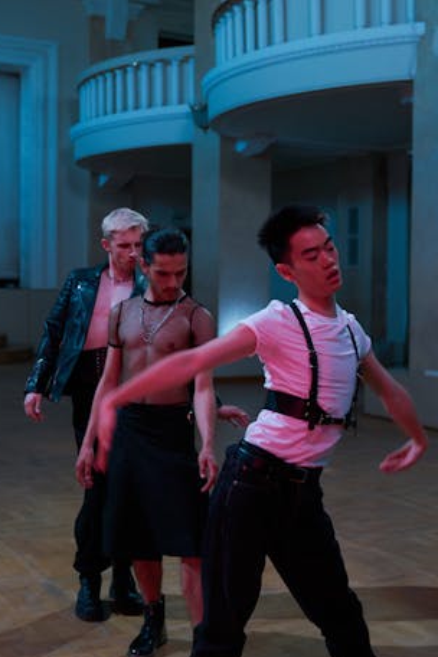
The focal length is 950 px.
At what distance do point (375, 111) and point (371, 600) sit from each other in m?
7.79

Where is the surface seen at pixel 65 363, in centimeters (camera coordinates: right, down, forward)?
(-63, 14, 391)

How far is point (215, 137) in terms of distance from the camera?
509 inches

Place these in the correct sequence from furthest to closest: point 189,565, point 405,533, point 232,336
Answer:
point 405,533, point 189,565, point 232,336

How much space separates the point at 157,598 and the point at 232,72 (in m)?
7.97

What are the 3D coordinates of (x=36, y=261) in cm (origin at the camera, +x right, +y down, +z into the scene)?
(-335, -123, 1754)

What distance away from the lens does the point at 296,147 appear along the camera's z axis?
13.7m

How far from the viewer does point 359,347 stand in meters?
2.49

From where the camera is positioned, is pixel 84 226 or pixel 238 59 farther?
pixel 84 226

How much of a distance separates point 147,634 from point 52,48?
610 inches

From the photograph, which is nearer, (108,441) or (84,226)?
(108,441)

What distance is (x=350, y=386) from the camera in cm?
247

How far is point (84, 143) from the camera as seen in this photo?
1501 centimetres

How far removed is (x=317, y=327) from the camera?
2.40m

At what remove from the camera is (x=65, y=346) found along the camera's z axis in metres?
3.94

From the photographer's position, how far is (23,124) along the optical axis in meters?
17.8

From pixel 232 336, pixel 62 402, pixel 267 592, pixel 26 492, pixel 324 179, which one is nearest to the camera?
pixel 232 336

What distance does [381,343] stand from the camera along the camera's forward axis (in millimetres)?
14474

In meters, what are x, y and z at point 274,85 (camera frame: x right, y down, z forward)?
(0.58, -2.53, 9.88)

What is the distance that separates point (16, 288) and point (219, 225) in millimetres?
5973

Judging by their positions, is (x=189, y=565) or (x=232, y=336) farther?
(x=189, y=565)

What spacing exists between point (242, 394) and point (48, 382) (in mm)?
7589

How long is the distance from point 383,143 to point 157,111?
3247mm
